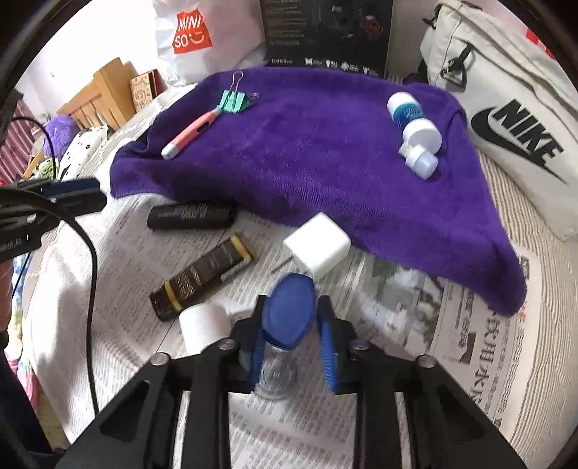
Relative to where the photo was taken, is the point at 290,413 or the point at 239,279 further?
the point at 239,279

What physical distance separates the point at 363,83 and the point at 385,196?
6.55 inches

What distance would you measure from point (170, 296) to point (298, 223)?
0.318ft

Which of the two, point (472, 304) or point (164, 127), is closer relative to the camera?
point (472, 304)

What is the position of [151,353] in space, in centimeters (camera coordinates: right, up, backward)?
(-9.4, -7.2, -11.3)

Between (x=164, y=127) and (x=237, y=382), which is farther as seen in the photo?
(x=164, y=127)

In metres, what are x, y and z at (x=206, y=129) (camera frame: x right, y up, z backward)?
(-0.100, 0.134, -0.217)

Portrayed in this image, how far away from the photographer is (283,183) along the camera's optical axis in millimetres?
122

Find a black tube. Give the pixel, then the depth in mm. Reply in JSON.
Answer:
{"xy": [190, 215], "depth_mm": 152}

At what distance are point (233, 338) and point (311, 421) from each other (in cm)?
6.9

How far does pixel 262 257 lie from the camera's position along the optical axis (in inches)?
5.68

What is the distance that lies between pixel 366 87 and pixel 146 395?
1.044 ft

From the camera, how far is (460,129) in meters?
0.156

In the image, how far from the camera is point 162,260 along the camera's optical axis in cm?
14.9

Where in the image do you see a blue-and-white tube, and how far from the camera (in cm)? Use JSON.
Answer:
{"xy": [412, 117], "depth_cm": 15.6}

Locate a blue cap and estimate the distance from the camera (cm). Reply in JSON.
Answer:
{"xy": [289, 314], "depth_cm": 9.4}

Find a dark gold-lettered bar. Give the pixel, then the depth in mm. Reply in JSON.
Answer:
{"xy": [202, 276], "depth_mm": 129}

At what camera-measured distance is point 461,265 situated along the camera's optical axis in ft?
0.363

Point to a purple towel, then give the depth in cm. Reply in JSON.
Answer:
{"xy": [307, 152], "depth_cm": 18.1}

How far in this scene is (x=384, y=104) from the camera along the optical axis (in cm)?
20.9

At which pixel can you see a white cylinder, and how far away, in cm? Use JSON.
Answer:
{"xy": [202, 325], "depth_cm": 9.8}

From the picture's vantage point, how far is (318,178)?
0.166 m

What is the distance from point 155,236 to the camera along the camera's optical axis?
0.160 m
